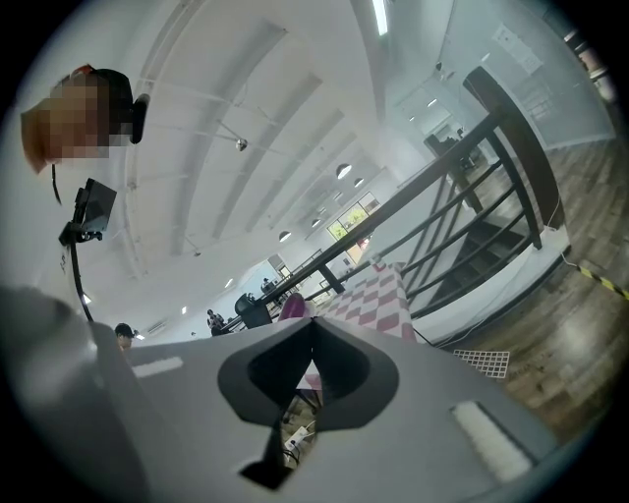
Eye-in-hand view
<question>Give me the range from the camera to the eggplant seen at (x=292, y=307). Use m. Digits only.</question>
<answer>0.316</answer>
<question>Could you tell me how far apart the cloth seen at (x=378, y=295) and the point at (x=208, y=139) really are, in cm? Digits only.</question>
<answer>335.7</answer>
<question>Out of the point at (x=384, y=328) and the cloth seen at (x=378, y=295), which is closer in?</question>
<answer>point at (x=384, y=328)</answer>
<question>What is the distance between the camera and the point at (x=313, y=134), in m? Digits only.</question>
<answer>3.573</answer>
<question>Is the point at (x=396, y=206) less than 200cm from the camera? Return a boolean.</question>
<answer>True</answer>
